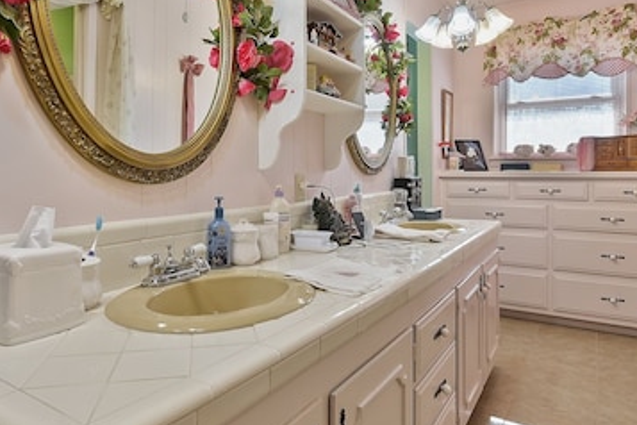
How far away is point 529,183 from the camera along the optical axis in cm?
337

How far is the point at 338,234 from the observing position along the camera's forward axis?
1.80m

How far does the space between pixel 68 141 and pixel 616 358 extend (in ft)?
10.4

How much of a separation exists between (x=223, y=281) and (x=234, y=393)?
58cm

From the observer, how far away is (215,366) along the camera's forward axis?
27.4 inches

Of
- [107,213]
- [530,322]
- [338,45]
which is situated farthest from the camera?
[530,322]

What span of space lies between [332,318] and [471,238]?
1.15 metres

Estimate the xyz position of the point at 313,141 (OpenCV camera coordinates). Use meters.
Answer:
(-0.03, -0.31, 1.98)

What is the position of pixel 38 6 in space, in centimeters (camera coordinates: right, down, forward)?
(-59, -43, 91)

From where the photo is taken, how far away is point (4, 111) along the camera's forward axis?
0.90 meters

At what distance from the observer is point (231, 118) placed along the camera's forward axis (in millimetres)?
1506

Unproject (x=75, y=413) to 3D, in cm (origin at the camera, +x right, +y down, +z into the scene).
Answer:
(-29, 23, 57)

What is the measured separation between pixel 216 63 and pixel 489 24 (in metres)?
1.69

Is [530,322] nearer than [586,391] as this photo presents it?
No

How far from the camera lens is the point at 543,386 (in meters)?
2.57

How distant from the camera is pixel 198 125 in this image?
136cm

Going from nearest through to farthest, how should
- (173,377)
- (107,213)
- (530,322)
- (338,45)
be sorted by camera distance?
(173,377) < (107,213) < (338,45) < (530,322)

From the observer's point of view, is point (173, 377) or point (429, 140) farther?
point (429, 140)

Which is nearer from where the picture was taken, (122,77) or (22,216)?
(22,216)

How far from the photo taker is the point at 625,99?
3.57 m

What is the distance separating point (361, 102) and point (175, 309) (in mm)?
1212

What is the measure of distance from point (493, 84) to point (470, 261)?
253 centimetres

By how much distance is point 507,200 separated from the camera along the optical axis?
136 inches
